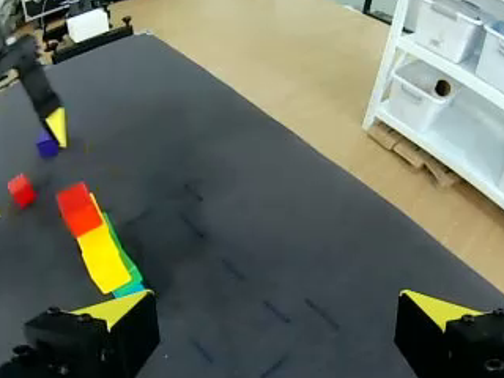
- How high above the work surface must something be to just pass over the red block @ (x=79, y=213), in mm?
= 117
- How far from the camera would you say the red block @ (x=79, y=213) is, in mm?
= 239
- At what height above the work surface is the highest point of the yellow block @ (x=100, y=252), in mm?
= 88
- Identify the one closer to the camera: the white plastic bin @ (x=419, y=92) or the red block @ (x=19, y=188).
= red block
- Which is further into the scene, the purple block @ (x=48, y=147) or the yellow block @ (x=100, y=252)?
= purple block
